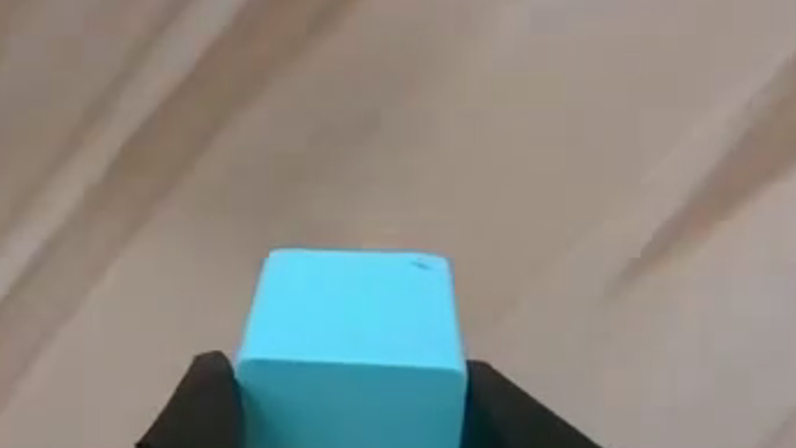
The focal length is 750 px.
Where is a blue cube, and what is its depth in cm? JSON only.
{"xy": [351, 388], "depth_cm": 9.5}
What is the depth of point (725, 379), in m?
0.190
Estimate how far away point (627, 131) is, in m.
0.159
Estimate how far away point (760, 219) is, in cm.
17.3
